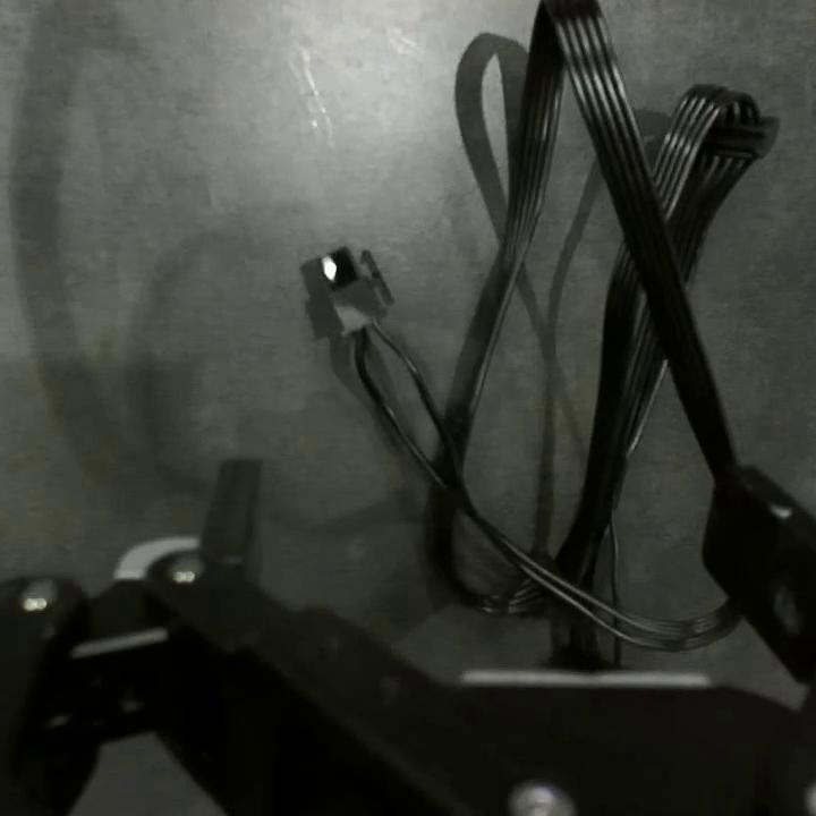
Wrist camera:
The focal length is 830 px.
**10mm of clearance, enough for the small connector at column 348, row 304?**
No

